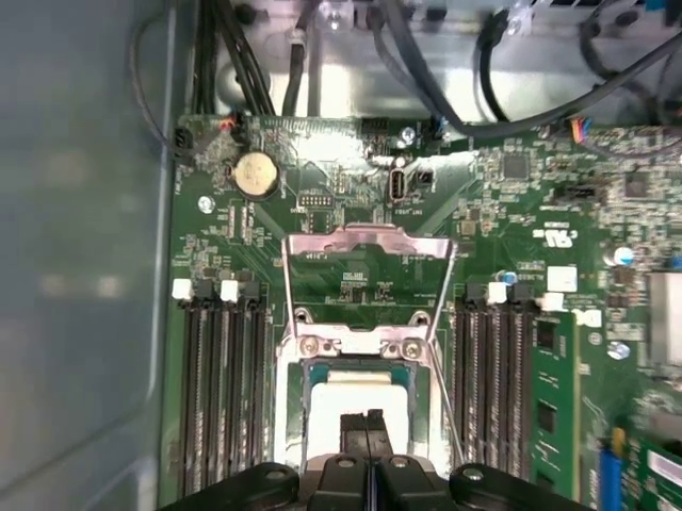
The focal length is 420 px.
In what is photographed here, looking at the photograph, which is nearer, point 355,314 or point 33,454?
point 33,454

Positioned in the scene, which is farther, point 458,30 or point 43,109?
point 458,30

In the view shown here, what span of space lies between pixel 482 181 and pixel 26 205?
177mm

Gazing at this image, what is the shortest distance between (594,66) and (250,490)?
0.718 ft

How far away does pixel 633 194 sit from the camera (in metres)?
0.199

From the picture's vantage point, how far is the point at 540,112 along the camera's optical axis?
0.216 metres

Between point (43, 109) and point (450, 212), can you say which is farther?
point (450, 212)

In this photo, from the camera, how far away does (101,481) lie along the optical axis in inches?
5.94

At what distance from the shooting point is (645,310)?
19.6cm

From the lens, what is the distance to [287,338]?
19.1 cm

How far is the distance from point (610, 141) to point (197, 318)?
0.212 m

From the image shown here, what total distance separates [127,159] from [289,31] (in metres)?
0.113

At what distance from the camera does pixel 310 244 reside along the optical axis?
0.489ft

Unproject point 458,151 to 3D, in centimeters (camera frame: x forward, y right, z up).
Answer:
(20.1, 5.7, 5.2)

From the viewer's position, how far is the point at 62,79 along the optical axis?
0.121m

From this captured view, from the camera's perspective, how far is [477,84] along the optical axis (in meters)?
0.217

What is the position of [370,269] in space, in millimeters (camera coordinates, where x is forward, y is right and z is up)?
(198, 15, -5)

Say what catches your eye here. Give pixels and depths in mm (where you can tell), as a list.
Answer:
- round coin battery [257, 174]: 195 mm
- cpu cover [368, 243]
